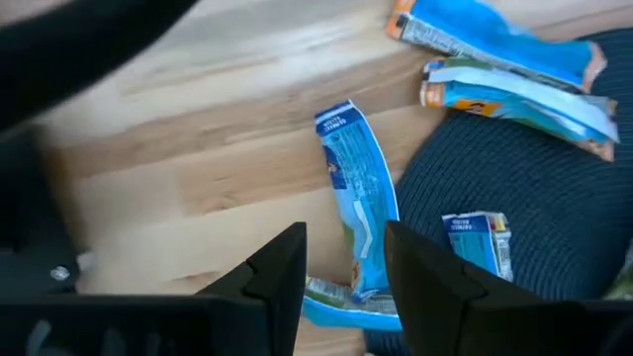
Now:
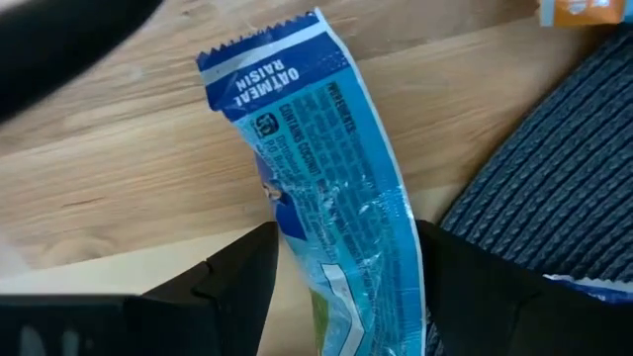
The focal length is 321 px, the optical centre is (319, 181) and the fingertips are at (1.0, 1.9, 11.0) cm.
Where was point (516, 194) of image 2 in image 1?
[427, 175]
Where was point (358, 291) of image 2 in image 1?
[369, 214]
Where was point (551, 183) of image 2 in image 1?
[441, 169]
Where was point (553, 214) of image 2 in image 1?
[445, 184]
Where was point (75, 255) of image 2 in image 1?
[212, 208]
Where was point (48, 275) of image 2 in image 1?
[194, 220]
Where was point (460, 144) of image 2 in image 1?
[402, 152]
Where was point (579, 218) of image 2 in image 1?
[457, 186]
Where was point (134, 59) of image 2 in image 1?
[264, 113]
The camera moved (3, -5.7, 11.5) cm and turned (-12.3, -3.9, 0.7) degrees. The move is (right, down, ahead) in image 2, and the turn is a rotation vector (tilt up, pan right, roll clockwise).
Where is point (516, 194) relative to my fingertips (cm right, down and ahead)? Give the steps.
Same point in image 1: (427, 175)
Lens distortion: small
Without the rotation = (427, 175) rotated by (12.3, 3.9, -0.7) degrees = (455, 102)
Parallax in y = 102 - 194 = -92 px
Pixels from centre = 102 - 181 = -79 px
Depth = (focal length * move down - pixels from centre * move ahead) / parallax = (321 * (-5.7) - (-79) * 11.5) / (-92) = (-1829.7 - (-908.5)) / (-92) = -921.2 / (-92) = 10.0 cm
Right of the camera = (x - centre x) * depth / focal length = (516 - 319) * 10.0 / 321 = 6.1 cm
Down from the camera = (y - centre y) * depth / focal length = (194 - 181) * 10.0 / 321 = 0.4 cm
From the fingertips = (right, down, depth) - fingertips = (6.1, 0.4, 10.0) - (1.0, 1.9, 11.0) = (5.1, -1.5, -1.0) cm
Between the fingers? no
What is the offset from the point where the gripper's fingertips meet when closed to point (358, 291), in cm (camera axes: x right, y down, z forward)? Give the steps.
Same point in image 1: (369, 214)
Lens distortion: small
Without the rotation = (369, 214) rotated by (12.3, 3.9, -0.7) degrees = (392, 144)
Parallax in y = 144 - 291 = -147 px
Pixels from centre = 144 - 181 = -37 px
Depth = (focal length * move down - pixels from centre * move ahead) / parallax = (321 * (-5.7) - (-37) * 11.5) / (-147) = (-1829.7 - (-425.5)) / (-147) = -1404.2 / (-147) = 9.6 cm
Right of the camera = (x - centre x) * depth / focal length = (358 - 319) * 9.6 / 321 = 1.2 cm
Down from the camera = (y - centre y) * depth / focal length = (291 - 181) * 9.6 / 321 = 3.3 cm
From the fingertips = (right, down, depth) - fingertips = (1.2, 3.3, 9.6) - (1.0, 1.9, 11.0) = (0.2, 1.4, -1.4) cm
Between the fingers? yes
